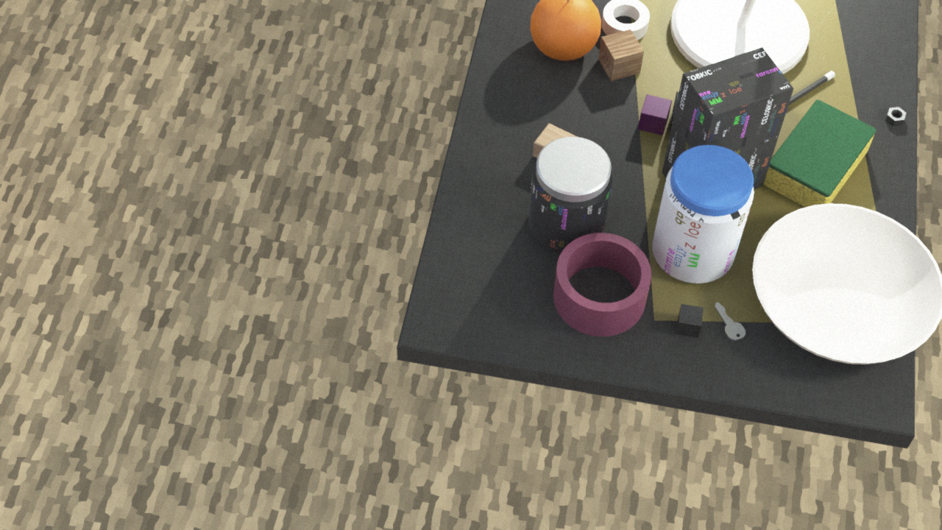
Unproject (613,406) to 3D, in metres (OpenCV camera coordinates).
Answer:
(0.235, 0.233, 2.258)

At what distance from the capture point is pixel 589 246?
141.6 centimetres

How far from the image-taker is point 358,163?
2535mm

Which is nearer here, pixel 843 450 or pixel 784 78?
pixel 784 78

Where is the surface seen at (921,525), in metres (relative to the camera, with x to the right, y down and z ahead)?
(0.706, 0.409, 2.149)

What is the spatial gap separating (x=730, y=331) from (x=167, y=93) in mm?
1536

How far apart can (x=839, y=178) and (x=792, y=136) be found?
0.072 m

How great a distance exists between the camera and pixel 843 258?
1454mm

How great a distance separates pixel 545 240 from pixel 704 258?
0.168 meters

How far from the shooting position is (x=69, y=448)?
2.200 metres

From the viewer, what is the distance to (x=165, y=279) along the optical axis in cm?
238.4

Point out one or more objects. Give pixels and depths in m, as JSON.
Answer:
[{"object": "bowl", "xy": [848, 283], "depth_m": 1.438}, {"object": "jar", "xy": [569, 191], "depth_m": 1.374}]

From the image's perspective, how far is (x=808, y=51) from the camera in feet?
5.341

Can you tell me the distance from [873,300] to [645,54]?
1.331 feet

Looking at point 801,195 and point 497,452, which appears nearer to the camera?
point 801,195

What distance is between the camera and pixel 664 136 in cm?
155.1

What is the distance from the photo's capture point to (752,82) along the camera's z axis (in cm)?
138.0
